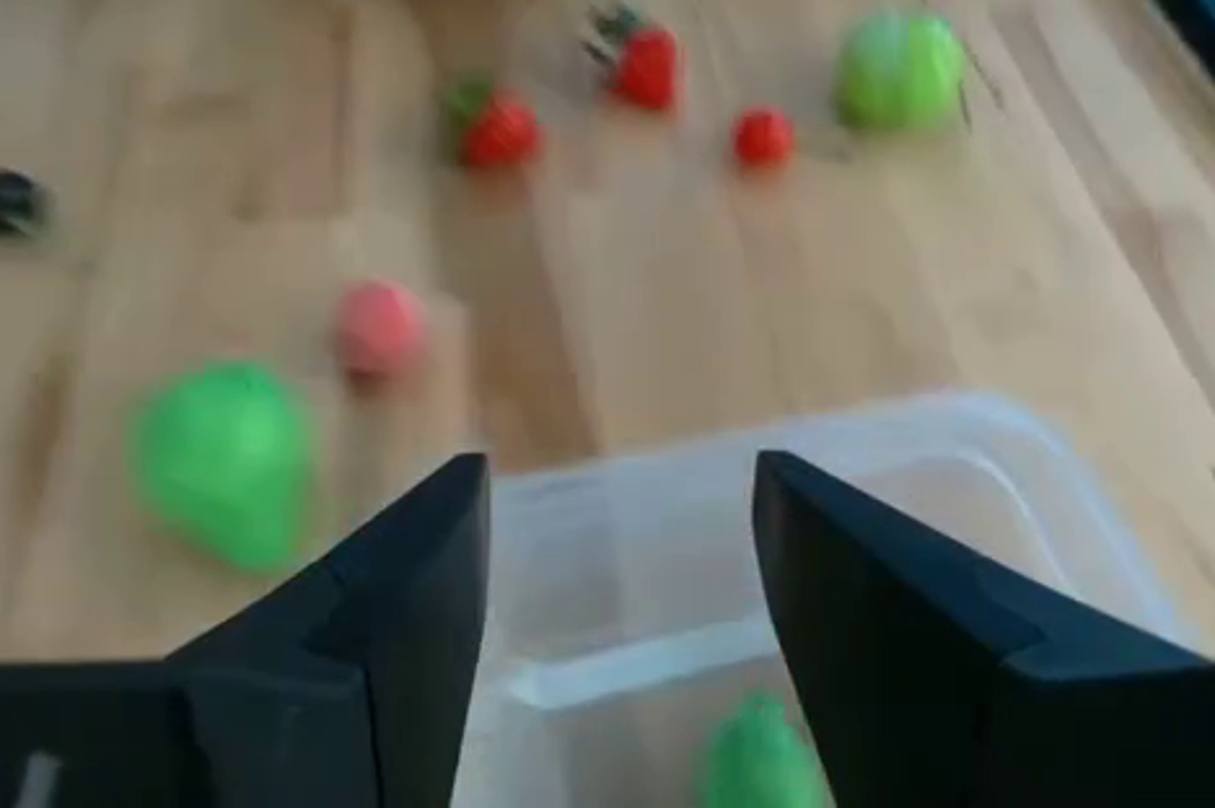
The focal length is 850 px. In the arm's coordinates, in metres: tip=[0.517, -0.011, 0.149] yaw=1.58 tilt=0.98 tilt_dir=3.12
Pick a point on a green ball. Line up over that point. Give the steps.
Green ball: at (221, 459)
Where the gripper would land: (568, 728)
Gap right in the picture ≈ -0.095 m
Gap up in the picture ≈ 0.059 m
Picture right, in the arm's axes = (cos(yaw), sin(yaw)) = (cos(1.58), sin(1.58)) = (-0.009, 1.000)
Picture up, in the arm's axes = (-sin(yaw), cos(yaw)) = (-1.000, -0.009)
Move = gap right · picture right + gap up · picture up = -0.095 · (-0.009, 1.000) + 0.059 · (-1.000, -0.009) = (-0.058, -0.096) m
Goal = tip + move = (0.517, -0.011) + (-0.058, -0.096) = (0.459, -0.107) m
Length of the move = √((-0.058)² + (-0.096)²) = 0.112 m
Already lined up (within 0.02 m)? 0.112 ≥ 0.02, so no
